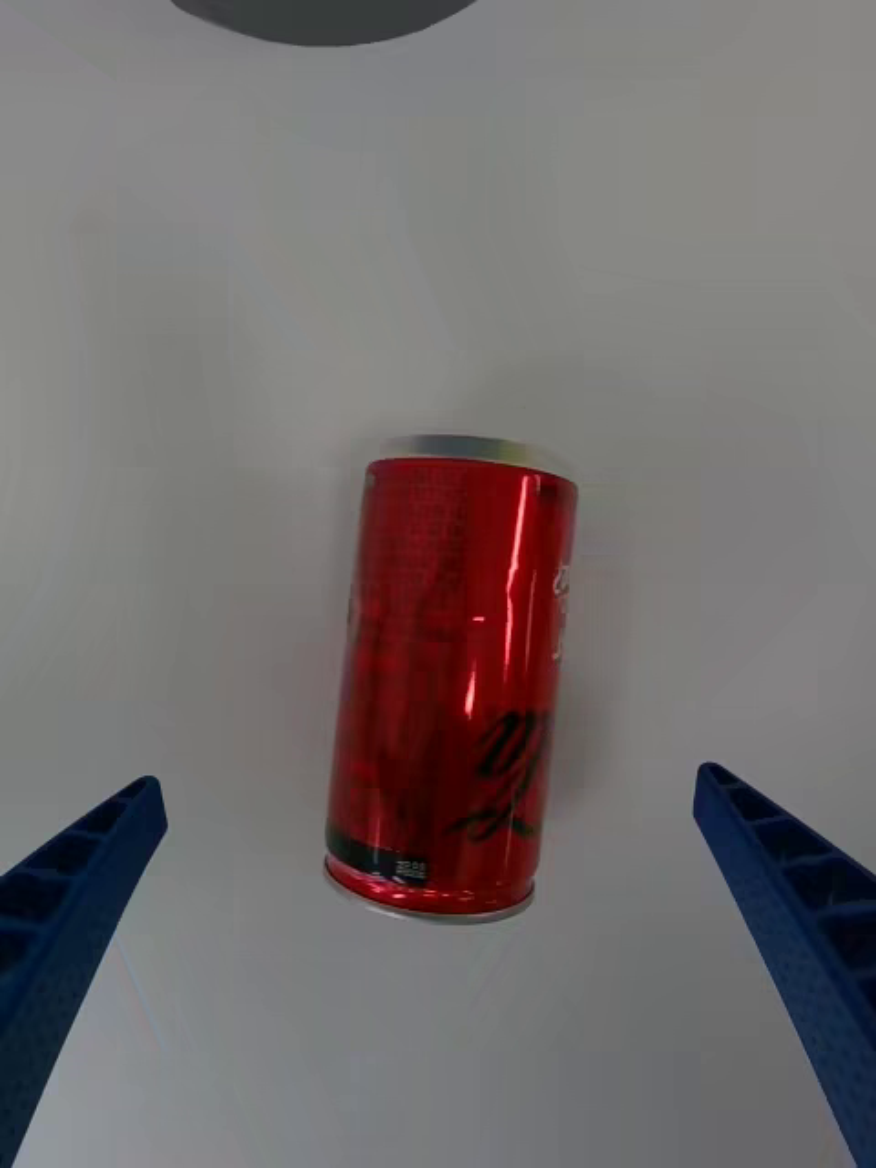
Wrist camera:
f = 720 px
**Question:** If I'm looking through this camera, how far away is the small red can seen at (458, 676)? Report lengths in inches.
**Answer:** approx. 6.0 in

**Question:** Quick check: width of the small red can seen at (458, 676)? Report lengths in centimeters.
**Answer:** approx. 4.9 cm

